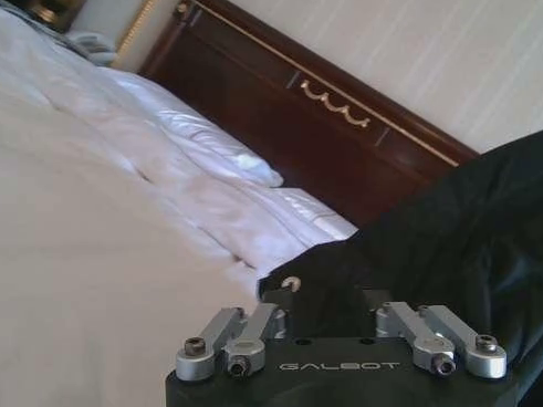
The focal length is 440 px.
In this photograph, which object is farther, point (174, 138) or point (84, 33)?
point (84, 33)

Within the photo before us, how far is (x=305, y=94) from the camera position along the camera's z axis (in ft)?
6.338

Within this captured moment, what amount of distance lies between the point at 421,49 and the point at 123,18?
156.7 centimetres

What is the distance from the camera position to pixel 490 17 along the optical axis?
5.653 ft

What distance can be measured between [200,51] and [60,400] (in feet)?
6.602

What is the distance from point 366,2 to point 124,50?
1.279m

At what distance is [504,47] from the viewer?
66.85 inches

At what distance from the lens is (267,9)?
81.63 inches

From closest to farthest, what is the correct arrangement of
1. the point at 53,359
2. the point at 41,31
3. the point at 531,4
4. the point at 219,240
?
1. the point at 53,359
2. the point at 219,240
3. the point at 531,4
4. the point at 41,31

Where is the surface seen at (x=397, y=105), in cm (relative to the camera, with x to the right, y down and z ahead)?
(52.8, -41.0, 178.3)

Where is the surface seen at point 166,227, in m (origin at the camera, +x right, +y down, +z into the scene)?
(-0.172, 0.039, 0.735)

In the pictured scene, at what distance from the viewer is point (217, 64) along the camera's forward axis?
2.099 meters

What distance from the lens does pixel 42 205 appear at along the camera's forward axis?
56.8 cm

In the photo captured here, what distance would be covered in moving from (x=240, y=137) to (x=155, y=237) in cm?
140.8

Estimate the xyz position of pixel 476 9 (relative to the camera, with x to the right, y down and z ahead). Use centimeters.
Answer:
(85.4, -81.2, 174.5)

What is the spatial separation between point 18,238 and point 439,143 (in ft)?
5.171

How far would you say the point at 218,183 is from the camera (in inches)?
39.70

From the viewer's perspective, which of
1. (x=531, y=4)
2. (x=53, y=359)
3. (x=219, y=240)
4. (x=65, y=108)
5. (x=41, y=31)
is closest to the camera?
(x=53, y=359)

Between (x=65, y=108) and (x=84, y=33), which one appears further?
(x=84, y=33)

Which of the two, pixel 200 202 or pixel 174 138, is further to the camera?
pixel 174 138

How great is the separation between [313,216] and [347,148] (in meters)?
0.539

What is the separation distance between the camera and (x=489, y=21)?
172.4 centimetres

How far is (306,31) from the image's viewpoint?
199.8 centimetres
